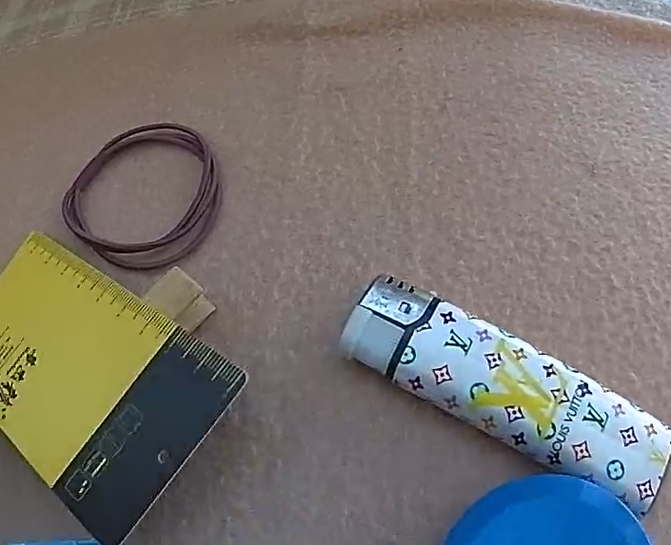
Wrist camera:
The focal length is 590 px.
### Is the yellow ruler card at <85, 383> more than 20 centimeters from where the picture was taken? It may not be in the frame, in which case answer "None".
no

### Check whether the camera can see a patterned lighter.
yes

